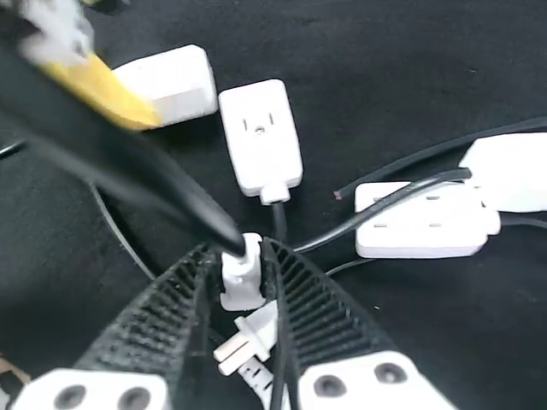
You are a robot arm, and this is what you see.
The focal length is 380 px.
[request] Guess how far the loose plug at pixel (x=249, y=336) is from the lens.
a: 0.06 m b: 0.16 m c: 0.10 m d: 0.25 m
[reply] b
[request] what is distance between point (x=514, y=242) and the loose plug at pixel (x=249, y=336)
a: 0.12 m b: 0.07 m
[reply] a
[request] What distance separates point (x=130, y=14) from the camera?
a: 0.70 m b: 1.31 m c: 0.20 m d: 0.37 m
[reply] c
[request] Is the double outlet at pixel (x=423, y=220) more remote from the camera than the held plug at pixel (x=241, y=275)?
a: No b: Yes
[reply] b
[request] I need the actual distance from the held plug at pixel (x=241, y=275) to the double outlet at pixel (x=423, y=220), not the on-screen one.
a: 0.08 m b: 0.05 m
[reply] a
